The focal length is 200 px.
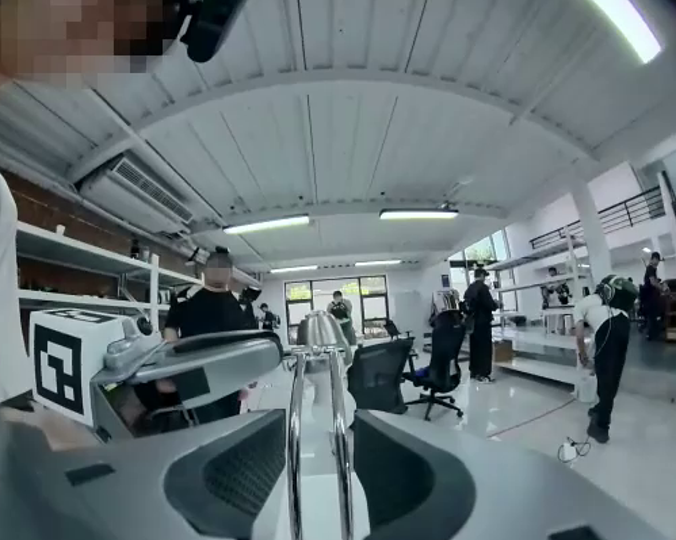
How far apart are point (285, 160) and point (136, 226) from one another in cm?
231.4

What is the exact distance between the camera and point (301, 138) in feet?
6.05

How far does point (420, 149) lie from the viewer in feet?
6.55

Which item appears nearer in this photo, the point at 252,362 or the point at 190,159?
the point at 252,362

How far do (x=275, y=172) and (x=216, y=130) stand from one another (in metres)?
0.80

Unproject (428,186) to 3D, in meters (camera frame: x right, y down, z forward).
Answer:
(1.189, -1.125, 2.601)

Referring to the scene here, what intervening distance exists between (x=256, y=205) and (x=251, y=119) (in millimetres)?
1347

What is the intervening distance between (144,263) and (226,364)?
2591 mm

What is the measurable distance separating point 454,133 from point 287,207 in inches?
87.61

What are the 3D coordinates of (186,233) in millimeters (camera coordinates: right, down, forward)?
(-2278, -637, 2697)

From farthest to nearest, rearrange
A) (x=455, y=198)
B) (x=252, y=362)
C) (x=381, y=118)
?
(x=455, y=198) → (x=381, y=118) → (x=252, y=362)

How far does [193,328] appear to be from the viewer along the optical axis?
1.14m

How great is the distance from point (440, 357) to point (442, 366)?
7.7 cm

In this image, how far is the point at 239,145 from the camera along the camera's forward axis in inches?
70.27

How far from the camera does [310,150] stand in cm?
200.0

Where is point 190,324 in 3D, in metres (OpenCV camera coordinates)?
(-0.988, 0.333, 1.145)

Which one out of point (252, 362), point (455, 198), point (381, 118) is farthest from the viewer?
point (455, 198)

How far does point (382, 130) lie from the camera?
70.84 inches

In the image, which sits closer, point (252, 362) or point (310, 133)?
point (252, 362)

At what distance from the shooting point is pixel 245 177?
223.3 cm

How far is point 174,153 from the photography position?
162.5cm

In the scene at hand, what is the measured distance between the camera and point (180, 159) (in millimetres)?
1717

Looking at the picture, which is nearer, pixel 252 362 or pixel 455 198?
pixel 252 362
